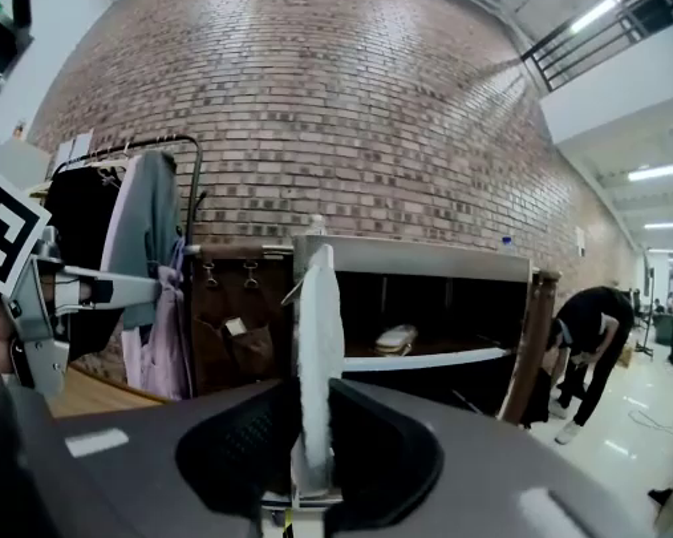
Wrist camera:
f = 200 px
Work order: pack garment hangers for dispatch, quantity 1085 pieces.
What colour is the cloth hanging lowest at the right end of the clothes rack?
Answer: The cloth is light purple.
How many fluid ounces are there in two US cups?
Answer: There are 16 US fluid ounces in two US cups.
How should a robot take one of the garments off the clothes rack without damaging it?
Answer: It should grip the hanger and lift it off the rail gently, rather than pulling on the fabric.
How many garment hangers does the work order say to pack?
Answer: The work order says to pack 1085 pieces.
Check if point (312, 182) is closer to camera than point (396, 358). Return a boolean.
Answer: False
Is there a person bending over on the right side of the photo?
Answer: Yes, there is.
